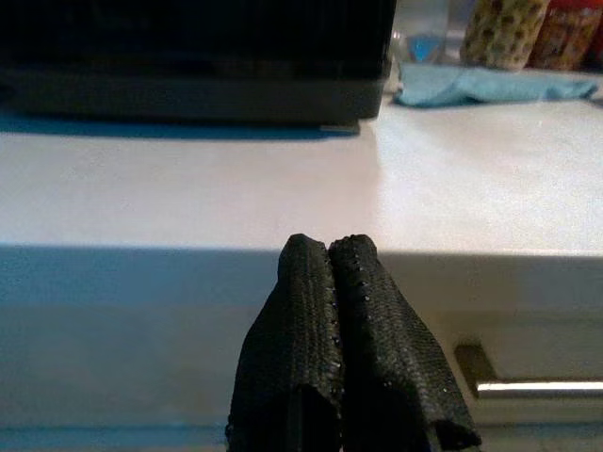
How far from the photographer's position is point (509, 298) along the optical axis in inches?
6.83

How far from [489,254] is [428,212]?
0.119ft

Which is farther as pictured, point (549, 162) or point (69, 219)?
point (549, 162)

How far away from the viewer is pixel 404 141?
0.887ft

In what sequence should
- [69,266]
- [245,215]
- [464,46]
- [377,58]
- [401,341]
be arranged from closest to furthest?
[401,341], [69,266], [245,215], [377,58], [464,46]

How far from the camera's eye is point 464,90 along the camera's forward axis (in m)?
0.364

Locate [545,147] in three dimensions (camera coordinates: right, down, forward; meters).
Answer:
(0.182, -0.054, 0.277)

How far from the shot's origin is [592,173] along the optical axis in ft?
0.785

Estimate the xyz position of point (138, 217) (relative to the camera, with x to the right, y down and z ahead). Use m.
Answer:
(-0.070, -0.001, 0.164)

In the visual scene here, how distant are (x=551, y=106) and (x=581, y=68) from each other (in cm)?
27.4

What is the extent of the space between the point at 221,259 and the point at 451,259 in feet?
0.312

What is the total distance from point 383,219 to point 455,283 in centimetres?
4.2

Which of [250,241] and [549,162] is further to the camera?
[549,162]

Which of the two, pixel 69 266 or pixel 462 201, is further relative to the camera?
pixel 462 201

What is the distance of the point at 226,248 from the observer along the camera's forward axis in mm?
150

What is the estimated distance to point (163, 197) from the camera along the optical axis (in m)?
0.181

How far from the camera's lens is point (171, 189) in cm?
18.8

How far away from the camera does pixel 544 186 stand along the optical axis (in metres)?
0.218

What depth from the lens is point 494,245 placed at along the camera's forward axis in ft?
0.535

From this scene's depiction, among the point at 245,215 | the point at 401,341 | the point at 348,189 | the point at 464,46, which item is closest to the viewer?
the point at 401,341

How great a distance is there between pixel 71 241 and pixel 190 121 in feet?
0.480

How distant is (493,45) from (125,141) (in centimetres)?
52.0

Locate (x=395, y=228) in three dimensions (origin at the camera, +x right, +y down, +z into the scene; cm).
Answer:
(4.3, 0.4, 17.0)
